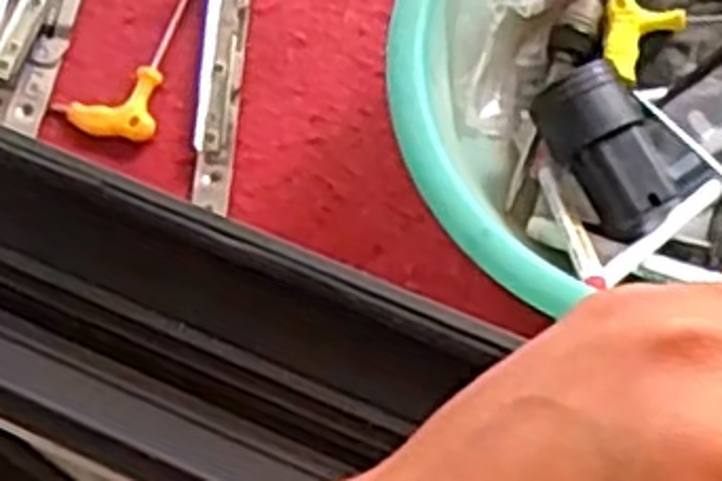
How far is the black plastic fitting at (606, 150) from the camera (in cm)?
64.5
